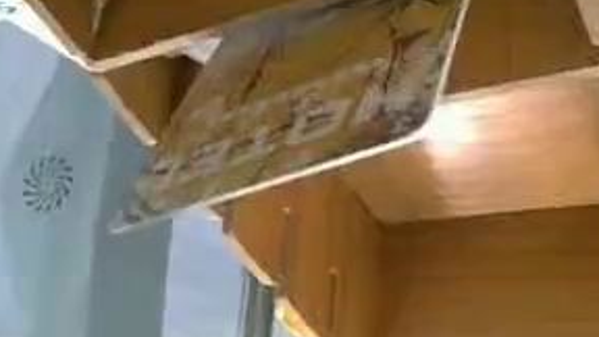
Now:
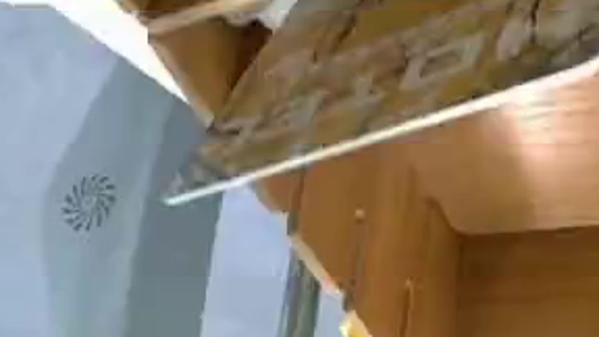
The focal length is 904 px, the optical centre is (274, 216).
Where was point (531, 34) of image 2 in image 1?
[380, 103]
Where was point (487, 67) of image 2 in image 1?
[348, 130]
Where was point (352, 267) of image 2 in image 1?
[281, 259]
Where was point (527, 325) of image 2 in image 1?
[440, 303]
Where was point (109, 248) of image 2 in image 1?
[70, 229]
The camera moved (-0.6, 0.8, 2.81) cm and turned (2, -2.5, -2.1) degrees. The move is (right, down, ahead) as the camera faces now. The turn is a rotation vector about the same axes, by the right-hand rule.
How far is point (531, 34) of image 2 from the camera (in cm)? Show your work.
Same point in image 1: (380, 103)
Lens distortion: small
Without the rotation = (380, 103) rotated by (-2, 2.5, 2.1) degrees = (423, 139)
Parallax in x = 423 - 531 = -108 px
Pixels from centre = 423 - 274 = 149 px
Depth = (focal length · move right - pixels from centre · move ahead) / parallax = (904 · (-0.6) - 149 · 2.81) / (-108) = (-542.4 - 418.69) / (-108) = -961.09 / (-108) = 8.9 cm
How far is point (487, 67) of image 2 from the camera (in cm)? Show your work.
Same point in image 1: (348, 130)
Lens distortion: small
Without the rotation = (348, 130) rotated by (-2, 2.5, 2.1) degrees = (390, 165)
Parallax in y = 165 - 67 = 98 px
Pixels from centre = 165 - 216 = -51 px
Depth = (focal length · move down - pixels from centre · move ahead) / parallax = (904 · 0.8 - (-51) · 2.81) / 98 = (723.2 - (-143.31)) / 98 = 866.51 / 98 = 8.8 cm
